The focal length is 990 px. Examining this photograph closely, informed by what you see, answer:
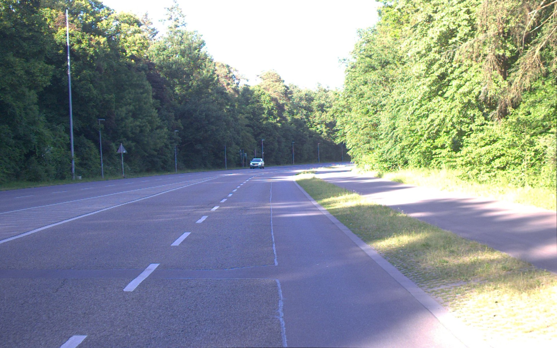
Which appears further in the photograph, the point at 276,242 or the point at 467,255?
the point at 276,242

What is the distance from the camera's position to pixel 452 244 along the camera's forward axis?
16815mm

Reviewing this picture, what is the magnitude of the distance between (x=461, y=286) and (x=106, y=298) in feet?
14.1

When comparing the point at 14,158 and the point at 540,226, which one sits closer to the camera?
the point at 540,226

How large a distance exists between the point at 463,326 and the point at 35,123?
62.8m

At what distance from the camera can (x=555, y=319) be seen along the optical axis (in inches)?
374

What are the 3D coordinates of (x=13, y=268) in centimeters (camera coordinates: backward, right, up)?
(-1396, -369, -137)

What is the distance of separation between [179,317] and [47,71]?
52.8m

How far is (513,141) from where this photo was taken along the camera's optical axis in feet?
115

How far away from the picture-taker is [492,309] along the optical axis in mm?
10203

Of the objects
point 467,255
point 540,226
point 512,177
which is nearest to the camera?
point 467,255

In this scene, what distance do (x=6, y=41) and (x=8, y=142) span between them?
8367 mm

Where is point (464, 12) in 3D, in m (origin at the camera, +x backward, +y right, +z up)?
(-42.13, 7.97, 6.66)

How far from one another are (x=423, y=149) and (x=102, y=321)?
46310 mm

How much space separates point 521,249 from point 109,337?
9.43 metres

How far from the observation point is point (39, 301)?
10709 mm

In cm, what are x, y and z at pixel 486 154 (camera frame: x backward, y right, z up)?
(-3774, 795, 60)

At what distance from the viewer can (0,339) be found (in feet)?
27.6

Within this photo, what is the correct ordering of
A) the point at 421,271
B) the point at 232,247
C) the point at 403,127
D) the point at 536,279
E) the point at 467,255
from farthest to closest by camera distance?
the point at 403,127 → the point at 232,247 → the point at 467,255 → the point at 421,271 → the point at 536,279

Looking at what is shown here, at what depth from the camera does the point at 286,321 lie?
9.53m

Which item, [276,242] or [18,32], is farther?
[18,32]

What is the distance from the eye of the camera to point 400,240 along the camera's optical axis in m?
18.4

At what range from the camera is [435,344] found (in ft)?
27.7
